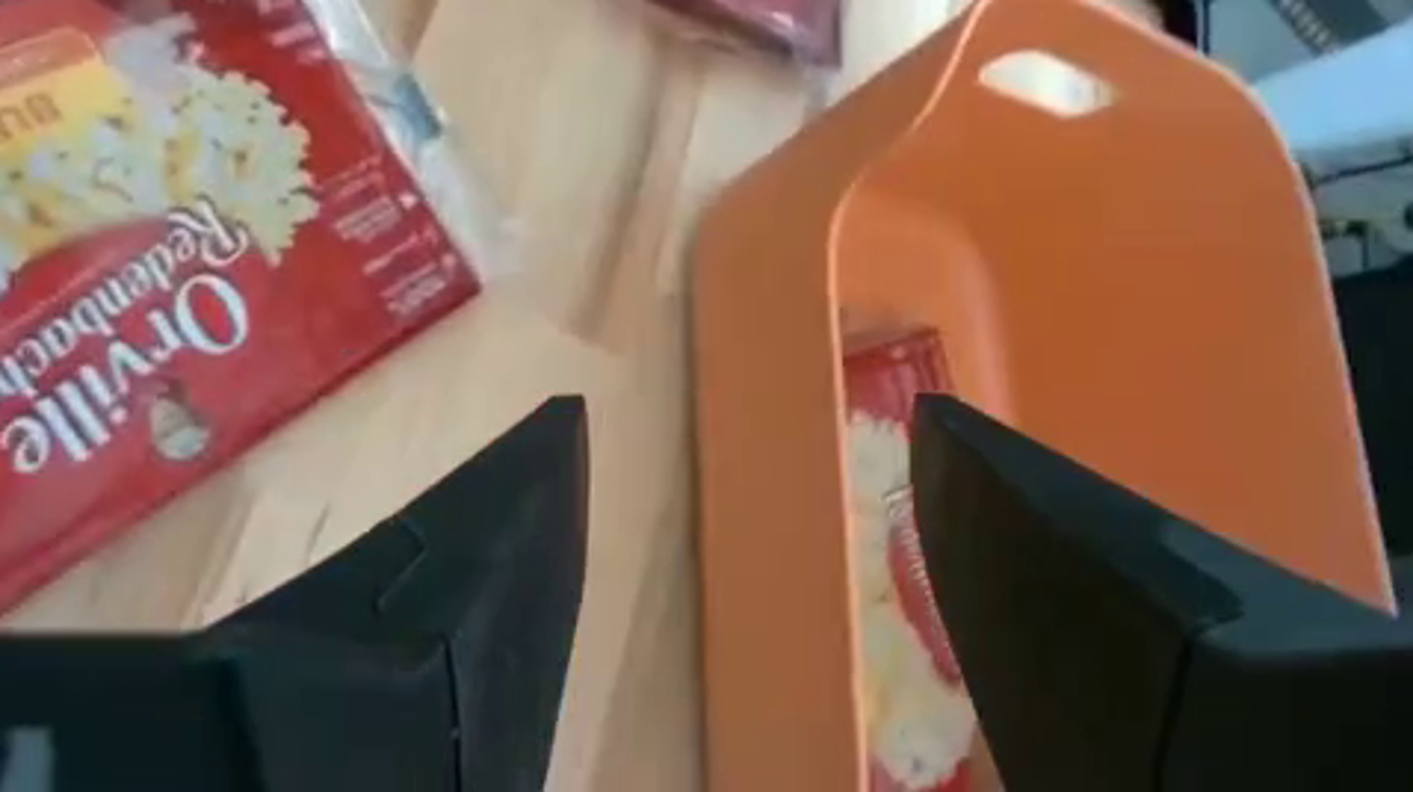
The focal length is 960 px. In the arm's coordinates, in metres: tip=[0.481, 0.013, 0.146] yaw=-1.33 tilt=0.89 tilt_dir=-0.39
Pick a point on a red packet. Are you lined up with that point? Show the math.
Red packet: at (90, 231)
Going straight down, the gripper lands at: (344, 507)
Gap right in the picture ≈ -0.062 m
Gap up in the picture ≈ 0.054 m
Picture right, in the arm's axes = (cos(yaw), sin(yaw)) = (cos(-1.33), sin(-1.33)) = (0.238, -0.971)
Picture up, in the arm's axes = (-sin(yaw), cos(yaw)) = (0.971, 0.238)
Move = gap right × picture right + gap up × picture up = -0.062 × (0.238, -0.971) + 0.054 × (0.971, 0.238) = (0.038, 0.073) m
Target = tip + move = (0.481, 0.013) + (0.038, 0.073) = (0.519, 0.086) m
Length of the move = √(0.038² + 0.073²) = 0.082 m
Lined up (within 0.02 m)? 0.082 ≥ 0.02, so no
